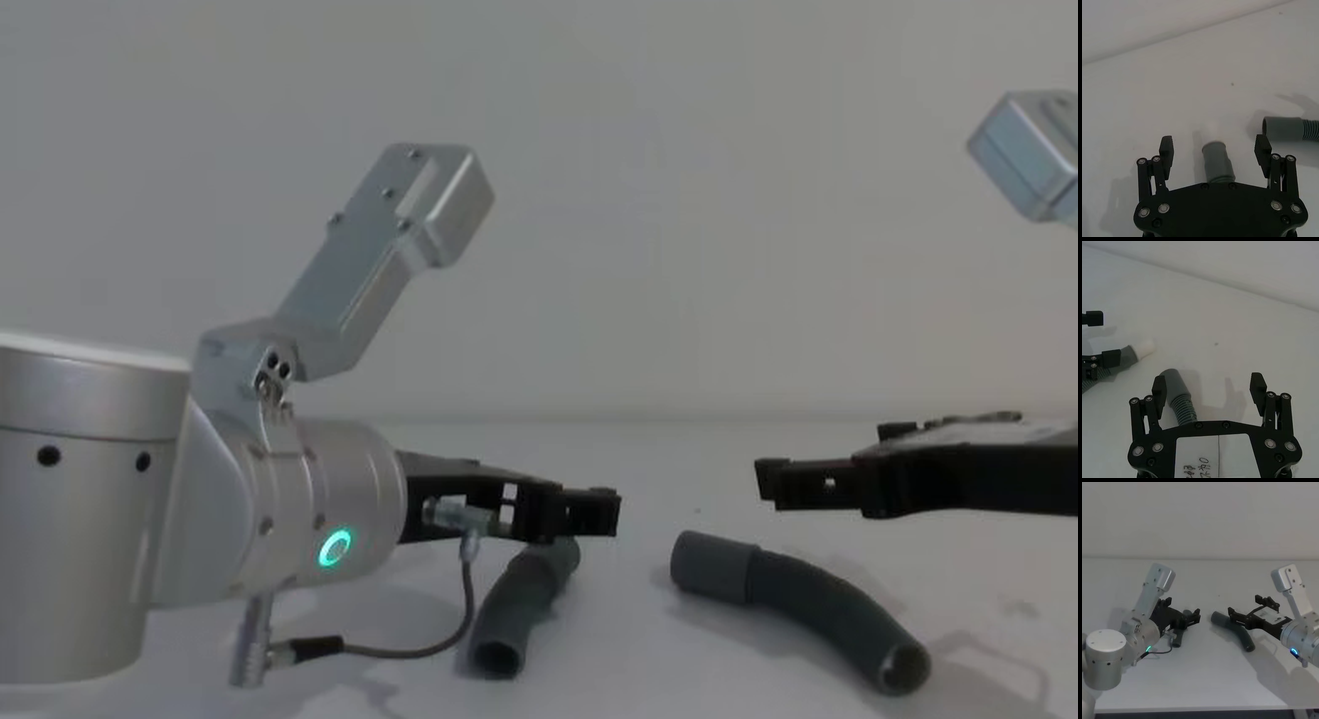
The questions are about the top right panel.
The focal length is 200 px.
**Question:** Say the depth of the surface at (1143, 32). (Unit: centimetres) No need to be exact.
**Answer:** 38 cm

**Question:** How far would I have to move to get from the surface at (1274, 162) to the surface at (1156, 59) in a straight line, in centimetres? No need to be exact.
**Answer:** 31 cm

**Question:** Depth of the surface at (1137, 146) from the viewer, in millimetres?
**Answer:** 270 mm

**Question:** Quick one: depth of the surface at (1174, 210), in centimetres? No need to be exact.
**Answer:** 9 cm

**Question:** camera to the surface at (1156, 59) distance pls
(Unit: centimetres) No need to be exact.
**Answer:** 37 cm

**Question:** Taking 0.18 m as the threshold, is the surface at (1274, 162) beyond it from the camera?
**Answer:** No

